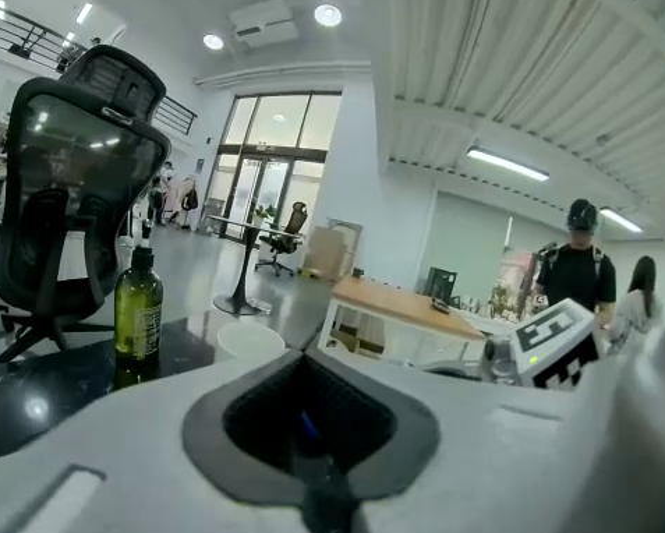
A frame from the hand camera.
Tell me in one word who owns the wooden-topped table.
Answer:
Unknown
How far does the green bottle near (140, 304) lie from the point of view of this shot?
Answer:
0.2 m
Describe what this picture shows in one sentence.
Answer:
A wide-angle view of a bright, high-ceilinged indoor workspace with black office chairs, tables, a pump bottle in the foreground and a few people in the background.
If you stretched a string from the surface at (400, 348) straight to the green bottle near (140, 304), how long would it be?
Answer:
2.7 m
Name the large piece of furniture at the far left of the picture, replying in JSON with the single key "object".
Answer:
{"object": "office chair"}
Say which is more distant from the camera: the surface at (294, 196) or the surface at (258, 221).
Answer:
the surface at (294, 196)
